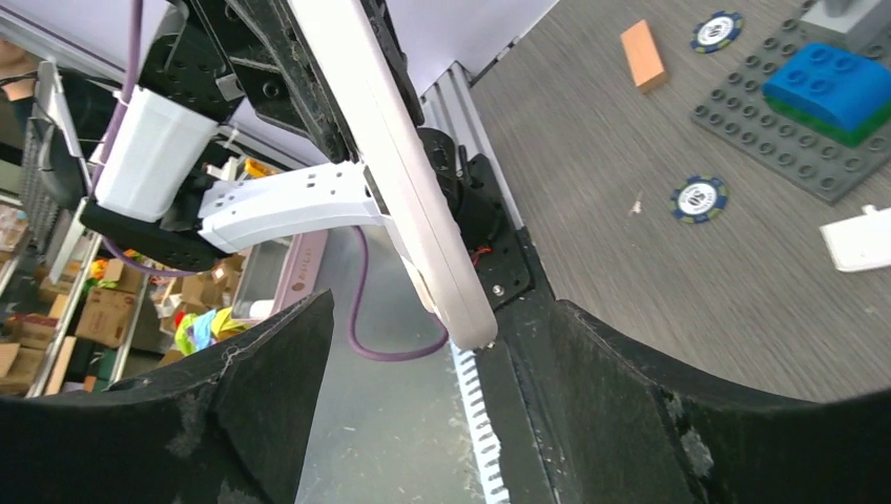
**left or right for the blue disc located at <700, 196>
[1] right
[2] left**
1

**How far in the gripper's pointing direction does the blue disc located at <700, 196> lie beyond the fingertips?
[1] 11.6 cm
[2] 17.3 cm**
2

